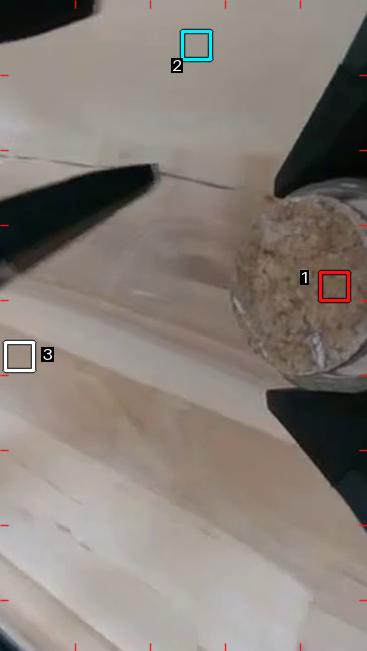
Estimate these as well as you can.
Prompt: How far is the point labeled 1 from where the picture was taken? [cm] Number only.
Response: 8.1

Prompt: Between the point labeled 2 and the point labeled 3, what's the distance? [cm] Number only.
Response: 15.7

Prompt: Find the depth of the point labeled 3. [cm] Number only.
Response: 25.0

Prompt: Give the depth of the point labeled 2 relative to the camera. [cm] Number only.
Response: 16.8

